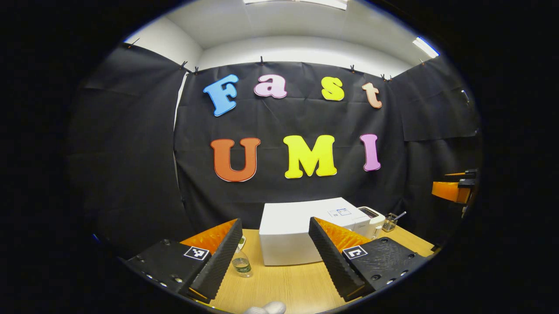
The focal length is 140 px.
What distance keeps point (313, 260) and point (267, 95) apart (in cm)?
105.6

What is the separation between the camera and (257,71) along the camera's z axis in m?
0.836

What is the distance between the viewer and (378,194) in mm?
834

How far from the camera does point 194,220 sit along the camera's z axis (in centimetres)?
76.1

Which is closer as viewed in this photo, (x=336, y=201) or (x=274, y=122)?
(x=336, y=201)

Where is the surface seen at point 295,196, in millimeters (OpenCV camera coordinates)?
(106, 261, 839)

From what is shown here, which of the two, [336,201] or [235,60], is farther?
[235,60]

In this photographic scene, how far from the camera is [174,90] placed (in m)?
0.626

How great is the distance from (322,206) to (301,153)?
418 millimetres

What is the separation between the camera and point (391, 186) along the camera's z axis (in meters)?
0.812

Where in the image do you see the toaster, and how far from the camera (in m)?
[374, 216], 0.498 m

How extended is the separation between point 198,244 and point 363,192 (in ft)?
3.419

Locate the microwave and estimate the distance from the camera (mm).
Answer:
[297, 235], 366 mm

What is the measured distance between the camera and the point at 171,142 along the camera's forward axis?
678 mm

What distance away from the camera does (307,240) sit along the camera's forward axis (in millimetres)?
369

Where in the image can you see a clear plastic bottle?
[241, 264]

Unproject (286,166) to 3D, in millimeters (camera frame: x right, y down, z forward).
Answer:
(50, 53, 849)

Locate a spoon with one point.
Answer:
[400,216]

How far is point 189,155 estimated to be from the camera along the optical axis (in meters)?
0.747

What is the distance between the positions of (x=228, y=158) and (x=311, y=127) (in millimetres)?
571
